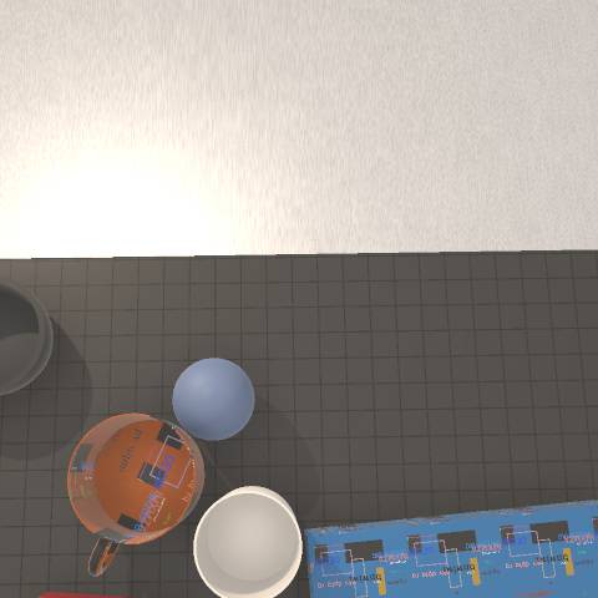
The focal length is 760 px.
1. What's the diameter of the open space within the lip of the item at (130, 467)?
9cm
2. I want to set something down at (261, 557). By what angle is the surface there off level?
0°
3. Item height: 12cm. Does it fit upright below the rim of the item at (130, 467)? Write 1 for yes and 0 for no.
0
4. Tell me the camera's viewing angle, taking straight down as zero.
12°
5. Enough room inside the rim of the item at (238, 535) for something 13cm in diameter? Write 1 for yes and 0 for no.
0
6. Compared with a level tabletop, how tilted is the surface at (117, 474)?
0°
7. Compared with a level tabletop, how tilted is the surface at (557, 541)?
0°
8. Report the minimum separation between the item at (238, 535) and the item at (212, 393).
4cm
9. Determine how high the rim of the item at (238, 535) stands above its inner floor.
9cm
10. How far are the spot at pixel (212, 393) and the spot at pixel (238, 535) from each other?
13cm
